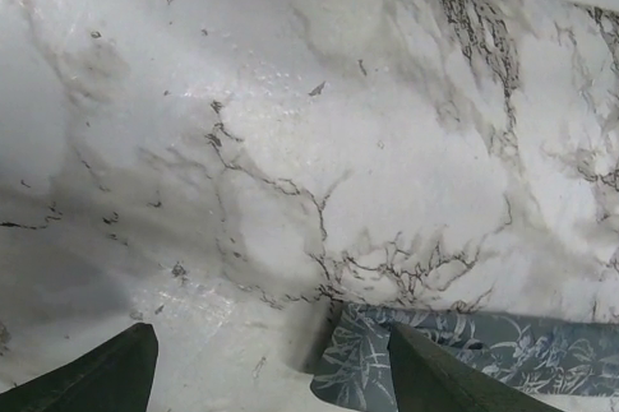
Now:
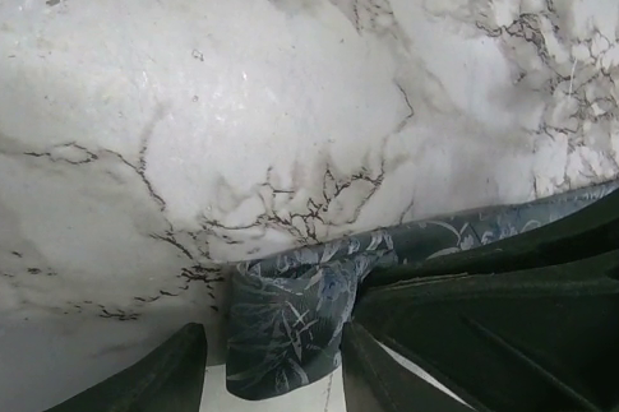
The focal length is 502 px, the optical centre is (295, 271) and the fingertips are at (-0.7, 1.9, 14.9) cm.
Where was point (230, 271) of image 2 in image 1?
[347, 299]
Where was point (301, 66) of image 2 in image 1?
[443, 168]
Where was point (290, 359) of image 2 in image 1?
[356, 381]
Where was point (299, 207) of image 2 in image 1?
[409, 266]
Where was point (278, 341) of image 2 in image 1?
[351, 363]
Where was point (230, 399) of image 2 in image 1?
[310, 394]
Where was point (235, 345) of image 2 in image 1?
[326, 355]
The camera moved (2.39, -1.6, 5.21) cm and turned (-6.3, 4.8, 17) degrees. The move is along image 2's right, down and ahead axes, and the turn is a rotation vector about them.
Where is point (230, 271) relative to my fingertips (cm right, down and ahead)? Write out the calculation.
Match in image 1: (347, 299)
Lens distortion: small
Without the rotation = (347, 299) rotated by (6.3, -4.8, -17) degrees = (303, 234)
Shift in x = 303 − 230 = 73 px
Pixels from centre = 303 − 295 = 8 px
Depth = (focal length × move right − pixels from centre × move ahead) / shift = (502 × 2.39 − 8 × 5.21) / 73 = (1199.78 − 41.68) / 73 = 1158.1 / 73 = 15.9 cm
Right of the camera = (x − centre x) × depth / focal length = (230 − 295) × 15.9 / 502 = -2.1 cm
Down from the camera = (y − centre y) × depth / focal length = (271 − 271) × 15.9 / 502 = 0.0 cm
From the fingertips = (right, down, depth) − fingertips = (-2.1, 0.0, 15.9) − (-0.7, 1.9, 14.9) = (-1.4, -1.9, 1.0) cm
Between the fingers? no
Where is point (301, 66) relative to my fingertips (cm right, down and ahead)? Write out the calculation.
Match in image 1: (443, 168)
Lens distortion: small
Without the rotation = (443, 168) rotated by (6.3, -4.8, -17) degrees = (358, 78)
Shift in x = 358 − 301 = 57 px
Pixels from centre = 358 − 295 = 63 px
Depth = (focal length × move right − pixels from centre × move ahead) / shift = (502 × 2.39 − 63 × 5.21) / 57 = (1199.78 − 328.23) / 57 = 871.55 / 57 = 15.3 cm
Right of the camera = (x − centre x) × depth / focal length = (301 − 295) × 15.3 / 502 = 0.2 cm
Down from the camera = (y − centre y) × depth / focal length = (66 − 271) × 15.3 / 502 = -6.2 cm
From the fingertips = (right, down, depth) − fingertips = (0.2, -6.2, 15.3) − (-0.7, 1.9, 14.9) = (0.9, -8.1, 0.4) cm
Between the fingers? no
